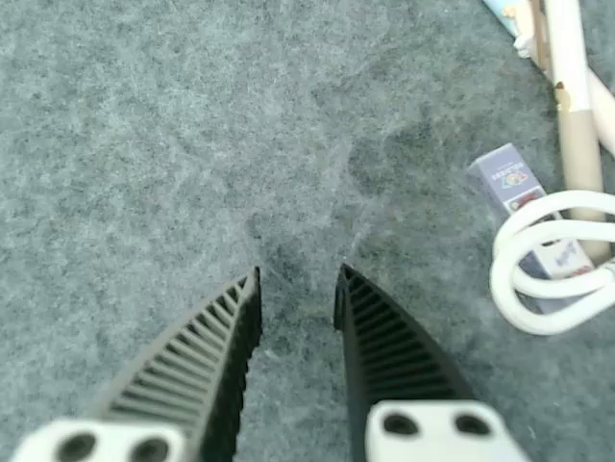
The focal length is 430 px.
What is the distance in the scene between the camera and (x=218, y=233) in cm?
14.8

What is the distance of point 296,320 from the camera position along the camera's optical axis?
141 millimetres

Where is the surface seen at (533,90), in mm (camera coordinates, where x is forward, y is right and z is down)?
(152, 79, -49)

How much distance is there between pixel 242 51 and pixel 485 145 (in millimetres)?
93

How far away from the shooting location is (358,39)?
0.16 meters

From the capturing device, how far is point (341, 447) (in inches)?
5.26

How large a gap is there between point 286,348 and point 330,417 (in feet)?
0.08

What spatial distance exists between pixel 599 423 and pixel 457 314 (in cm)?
5.2

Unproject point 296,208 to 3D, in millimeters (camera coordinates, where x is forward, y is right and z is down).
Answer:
(148, -3, -9)

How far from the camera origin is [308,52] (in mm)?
159

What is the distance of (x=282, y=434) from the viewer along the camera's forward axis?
135mm

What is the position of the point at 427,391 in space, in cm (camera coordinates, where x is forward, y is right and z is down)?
(9.3, 2.6, 3.4)

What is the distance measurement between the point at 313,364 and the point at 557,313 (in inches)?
2.96

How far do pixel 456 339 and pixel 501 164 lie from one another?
0.06 metres

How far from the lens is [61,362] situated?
0.14m

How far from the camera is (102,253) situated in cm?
14.8

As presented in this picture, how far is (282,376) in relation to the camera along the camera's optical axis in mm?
138

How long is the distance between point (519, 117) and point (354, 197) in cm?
6.3
